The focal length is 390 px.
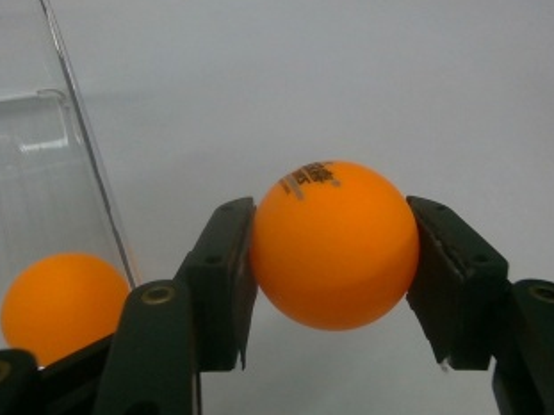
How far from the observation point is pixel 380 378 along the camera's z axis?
0.18 m

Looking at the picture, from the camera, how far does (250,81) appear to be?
0.25m

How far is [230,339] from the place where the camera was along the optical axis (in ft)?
0.24

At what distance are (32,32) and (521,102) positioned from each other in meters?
0.35

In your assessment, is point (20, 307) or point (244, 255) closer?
point (244, 255)

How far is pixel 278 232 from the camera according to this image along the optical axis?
0.226 ft

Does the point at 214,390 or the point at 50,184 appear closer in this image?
the point at 214,390

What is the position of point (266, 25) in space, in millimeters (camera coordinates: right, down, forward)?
(-7, -130, 276)

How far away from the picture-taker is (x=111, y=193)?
194mm

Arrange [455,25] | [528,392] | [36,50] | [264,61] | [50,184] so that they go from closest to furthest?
[528,392], [50,184], [36,50], [264,61], [455,25]

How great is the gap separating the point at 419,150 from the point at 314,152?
7.6cm

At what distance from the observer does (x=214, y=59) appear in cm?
25.0

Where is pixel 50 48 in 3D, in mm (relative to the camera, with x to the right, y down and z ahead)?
(-130, -91, 225)

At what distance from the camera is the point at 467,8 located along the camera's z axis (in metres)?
0.35

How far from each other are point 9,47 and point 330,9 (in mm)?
218

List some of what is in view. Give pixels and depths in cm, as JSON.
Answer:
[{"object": "orange ball", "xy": [335, 246], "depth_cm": 6.5}]

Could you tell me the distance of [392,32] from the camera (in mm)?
308

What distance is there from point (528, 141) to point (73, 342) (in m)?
0.32
